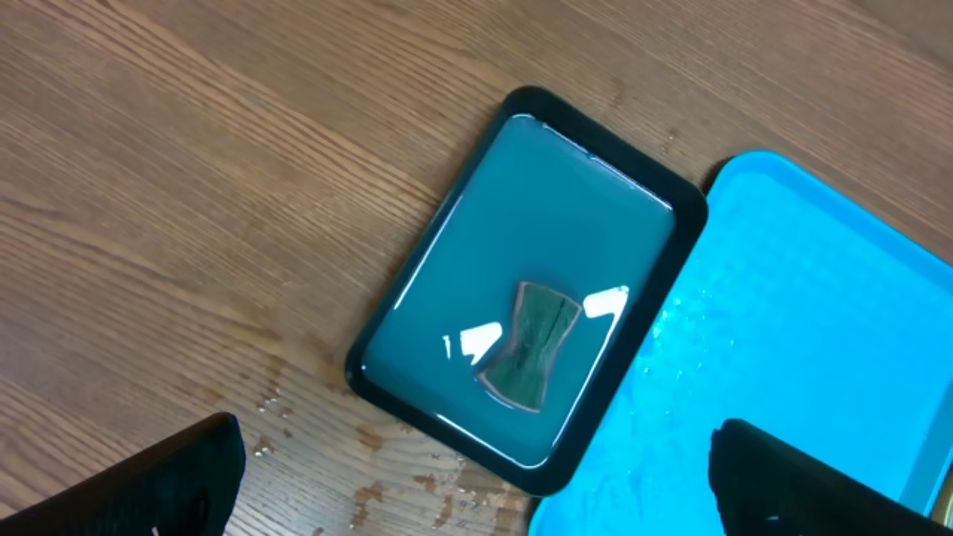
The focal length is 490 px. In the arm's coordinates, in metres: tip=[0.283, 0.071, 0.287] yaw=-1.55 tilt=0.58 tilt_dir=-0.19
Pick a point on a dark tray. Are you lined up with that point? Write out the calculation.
Dark tray: pixel (410, 283)
Going straight down, the gripper lands at: (426, 349)
Error right in the picture ≈ -0.014 m
Error up in the picture ≈ 0.052 m
Picture right, in the arm's axes = (cos(yaw), sin(yaw)) = (cos(-1.55), sin(-1.55)) = (0.021, -1.000)
Picture up, in the arm's axes = (-sin(yaw), cos(yaw)) = (1.000, 0.021)
Move = error right × picture right + error up × picture up = -0.014 × (0.021, -1.000) + 0.052 × (1.000, 0.021) = (0.052, 0.015) m
New position = tip + move = (0.283, 0.071) + (0.052, 0.015) = (0.335, 0.086) m
Length of the move = √(0.052² + 0.015²) = 0.054 m
Lined up (within 0.02 m)? 0.054 ≥ 0.02, so no
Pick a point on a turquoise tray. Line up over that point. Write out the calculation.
Turquoise tray: pixel (804, 343)
Going straight down, the gripper lands at: (426, 349)
Error right in the picture ≈ 0.331 m
Error up in the picture ≈ 0.006 m
Picture right, in the arm's axes = (cos(yaw), sin(yaw)) = (cos(-1.55), sin(-1.55)) = (0.021, -1.000)
Picture up, in the arm's axes = (-sin(yaw), cos(yaw)) = (1.000, 0.021)
Move = error right × picture right + error up × picture up = 0.331 × (0.021, -1.000) + 0.006 × (1.000, 0.021) = (0.013, -0.331) m
New position = tip + move = (0.283, 0.071) + (0.013, -0.331) = (0.296, -0.260) m
Length of the move = √(0.013² + (-0.331)²) = 0.331 m
Lined up before the move (within 0.02 m)? 0.331 ≥ 0.02, so no
